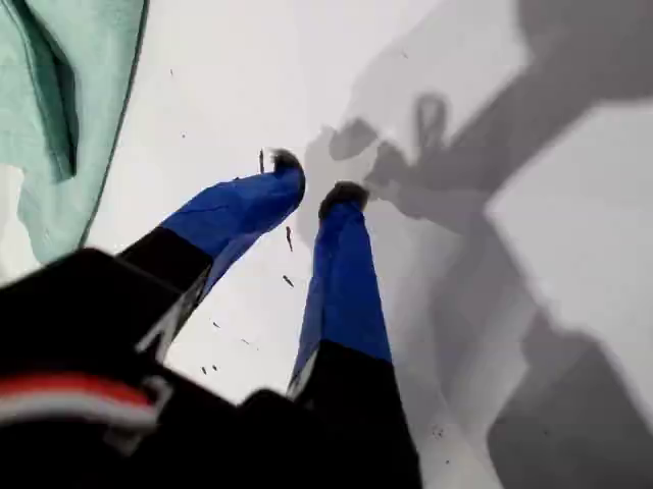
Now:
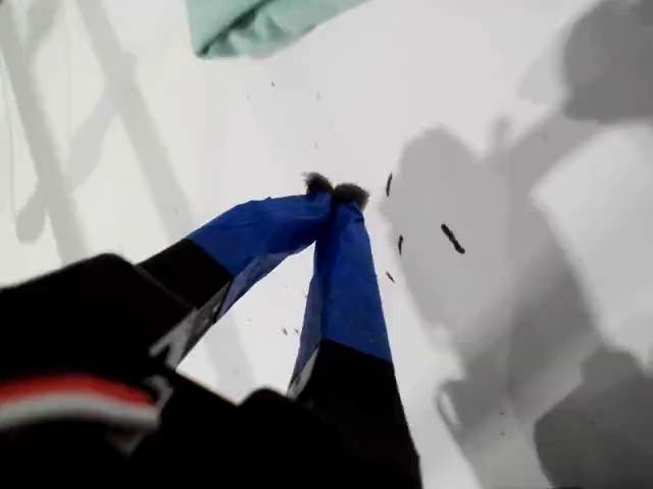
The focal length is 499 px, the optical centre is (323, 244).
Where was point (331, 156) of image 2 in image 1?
[201, 157]
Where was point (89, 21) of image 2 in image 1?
out of view
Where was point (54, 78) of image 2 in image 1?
out of view
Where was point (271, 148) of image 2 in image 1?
[149, 163]
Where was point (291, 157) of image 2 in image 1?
[167, 168]
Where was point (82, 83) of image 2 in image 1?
out of view
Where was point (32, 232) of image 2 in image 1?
out of view
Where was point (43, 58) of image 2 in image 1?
out of view
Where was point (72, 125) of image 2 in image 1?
out of view
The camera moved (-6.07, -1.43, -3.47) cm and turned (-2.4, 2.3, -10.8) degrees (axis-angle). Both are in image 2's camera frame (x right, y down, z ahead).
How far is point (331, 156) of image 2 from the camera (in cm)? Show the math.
Match in image 1: (201, 157)
Lens distortion: small
Without the rotation = (201, 157) rotated by (2.4, -2.3, 10.8) degrees = (199, 111)
Shift in x = 199 − 331 = -132 px
Pixels from centre = 199 − 323 = -124 px
Depth = (focal length × move right − pixels from centre × move ahead) ÷ shift = (499 × (-6.07) − (-124) × (-3.47)) ÷ (-132) = (-3028.93 − 430.28) ÷ (-132) = -3459.21 ÷ (-132) = 26.2 cm
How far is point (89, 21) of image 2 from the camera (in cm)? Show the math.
Match in image 1: out of view, so can't triangulate
Depth by eye ≈ 41.0 cm
